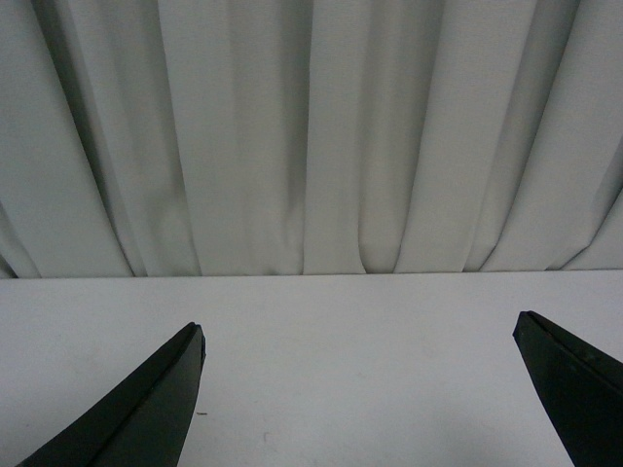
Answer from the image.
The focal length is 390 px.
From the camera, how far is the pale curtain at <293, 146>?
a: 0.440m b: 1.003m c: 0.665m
a
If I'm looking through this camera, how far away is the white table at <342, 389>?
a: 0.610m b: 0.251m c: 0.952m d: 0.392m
d
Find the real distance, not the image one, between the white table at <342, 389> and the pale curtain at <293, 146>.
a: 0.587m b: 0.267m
b
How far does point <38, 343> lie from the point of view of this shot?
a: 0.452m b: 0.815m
a
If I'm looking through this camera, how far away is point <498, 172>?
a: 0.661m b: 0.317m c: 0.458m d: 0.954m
c
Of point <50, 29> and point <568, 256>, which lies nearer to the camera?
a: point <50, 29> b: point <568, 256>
a
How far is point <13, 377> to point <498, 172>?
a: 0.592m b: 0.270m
a
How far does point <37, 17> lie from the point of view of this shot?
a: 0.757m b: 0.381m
b
